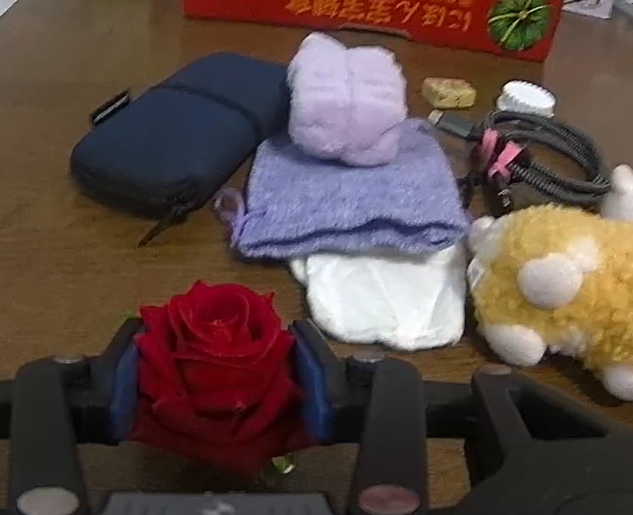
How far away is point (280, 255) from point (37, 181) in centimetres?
12.8

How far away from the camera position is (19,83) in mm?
328

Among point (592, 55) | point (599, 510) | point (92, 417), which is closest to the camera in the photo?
point (599, 510)

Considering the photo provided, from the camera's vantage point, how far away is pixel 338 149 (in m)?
0.268

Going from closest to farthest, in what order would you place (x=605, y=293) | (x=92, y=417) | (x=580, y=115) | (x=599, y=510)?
(x=599, y=510)
(x=92, y=417)
(x=605, y=293)
(x=580, y=115)

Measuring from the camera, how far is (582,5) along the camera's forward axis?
2.126 feet

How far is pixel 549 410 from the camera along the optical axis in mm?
92

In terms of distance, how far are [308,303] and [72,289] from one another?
0.090m

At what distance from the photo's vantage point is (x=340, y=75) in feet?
0.894

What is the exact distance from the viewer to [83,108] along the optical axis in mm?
311

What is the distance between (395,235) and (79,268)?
125mm

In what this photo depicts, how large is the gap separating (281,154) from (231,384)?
173 mm

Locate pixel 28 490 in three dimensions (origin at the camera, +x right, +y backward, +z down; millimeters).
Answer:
(-33, -61, 29)

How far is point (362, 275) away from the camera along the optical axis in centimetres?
22.4

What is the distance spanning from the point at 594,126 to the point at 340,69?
0.739 ft

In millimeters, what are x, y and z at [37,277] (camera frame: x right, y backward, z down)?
(-109, -211, 10)

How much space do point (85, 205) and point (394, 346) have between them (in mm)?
148

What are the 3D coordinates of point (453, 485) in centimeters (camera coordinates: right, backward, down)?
(4.5, -17.3, 7.3)

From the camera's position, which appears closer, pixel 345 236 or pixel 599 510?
pixel 599 510

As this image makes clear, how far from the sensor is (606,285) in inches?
7.35

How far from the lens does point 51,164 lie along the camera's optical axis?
268 mm

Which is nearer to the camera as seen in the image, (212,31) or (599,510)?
(599,510)

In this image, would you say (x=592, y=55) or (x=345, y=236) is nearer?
(x=345, y=236)
